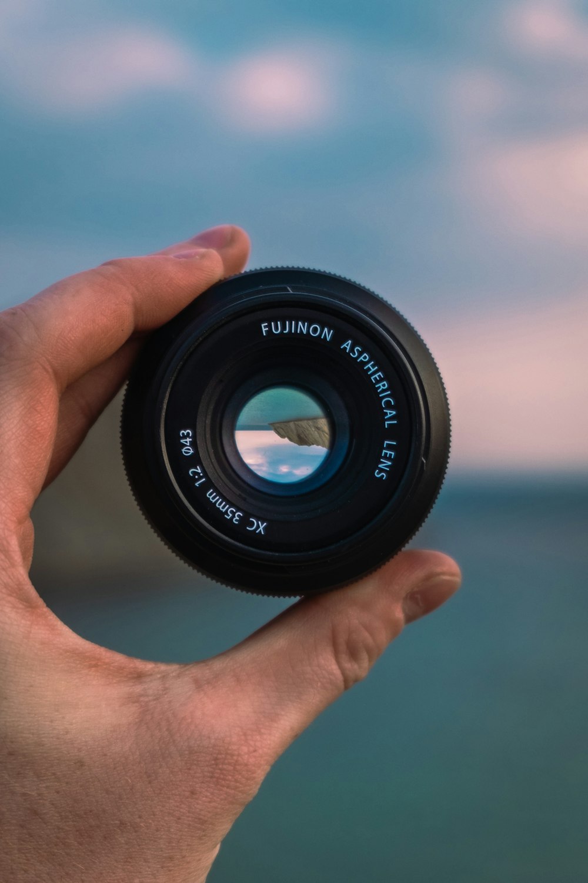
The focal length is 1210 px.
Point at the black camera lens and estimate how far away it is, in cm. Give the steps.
Position in the image: (286, 431)
Endpoints: (137, 500), (434, 362)
Size in the image = √((434 - 137)² + (500 - 362)²) = 327 px
Actual size ≈ 5.9 cm
Depth = focal length × actual size / size in the image = 1210 × 5.9 / 327 = 21.8 cm
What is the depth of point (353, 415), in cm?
22.2
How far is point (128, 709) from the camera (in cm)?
20.4
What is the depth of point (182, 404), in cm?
21.8
